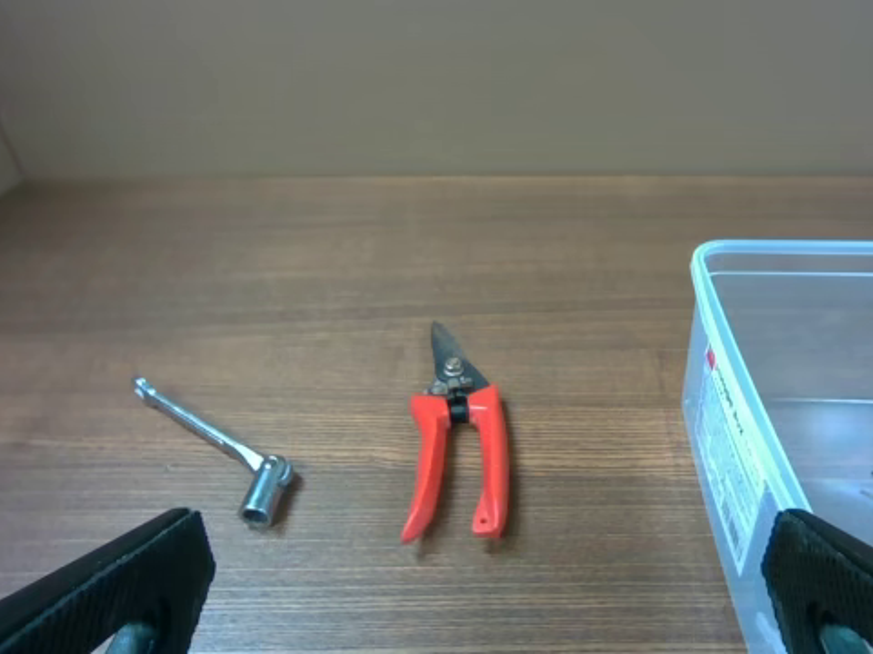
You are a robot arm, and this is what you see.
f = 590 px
Query: Turned a quarter turn clockwise, would the red pliers at (x=461, y=398) sit above the printed label at (x=728, y=433) in the picture?
1. yes 2. no
Result: 1
Query: Rotate the picture 90 degrees clockwise. Does the red pliers at (x=461, y=398) end up above or below the printed label at (x=728, y=433)?
1. above 2. below
Result: 1
Query: If you ran a tape measure from the lens to each object, which of the printed label at (x=728, y=433) or the red pliers at (x=461, y=398) would give the smaller reading?
1. the printed label 2. the red pliers
Result: 1
